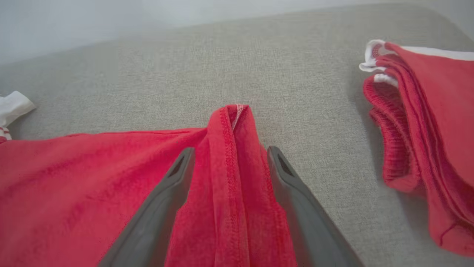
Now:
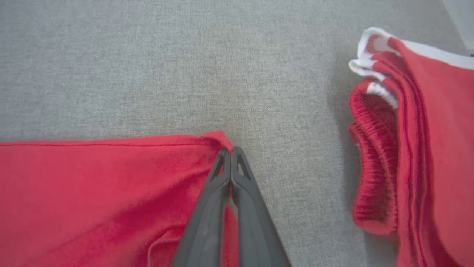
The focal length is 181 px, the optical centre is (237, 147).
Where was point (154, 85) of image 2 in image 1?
[218, 98]
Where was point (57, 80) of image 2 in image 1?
[155, 99]
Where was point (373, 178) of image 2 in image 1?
[395, 144]
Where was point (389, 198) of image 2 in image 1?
[408, 154]
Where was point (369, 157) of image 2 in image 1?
[388, 128]
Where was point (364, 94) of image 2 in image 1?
[373, 83]
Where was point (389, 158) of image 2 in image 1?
[401, 124]
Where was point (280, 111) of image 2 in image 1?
[310, 107]
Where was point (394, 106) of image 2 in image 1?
[397, 85]
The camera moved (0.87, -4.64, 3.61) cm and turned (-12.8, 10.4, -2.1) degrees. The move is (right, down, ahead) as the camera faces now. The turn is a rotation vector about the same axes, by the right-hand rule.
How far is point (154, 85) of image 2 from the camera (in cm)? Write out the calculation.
In image 1: (218, 98)
Lens distortion: small
With the camera's turn undone = (218, 98) rotated by (12.8, -10.4, 2.1) degrees = (183, 47)
Shift in y = 47 - 85 = -38 px
Pixels from centre = 47 - 147 = -100 px
Depth = (focal length * move down - pixels from centre * move ahead) / shift = (181 * (-4.64) - (-100) * 3.61) / (-38) = (-839.84 - (-361)) / (-38) = -478.84 / (-38) = 12.6 cm
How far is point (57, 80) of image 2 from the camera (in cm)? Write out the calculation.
In image 1: (155, 99)
Lens distortion: too large to triangulate
Depth by eye: about 11.7 cm
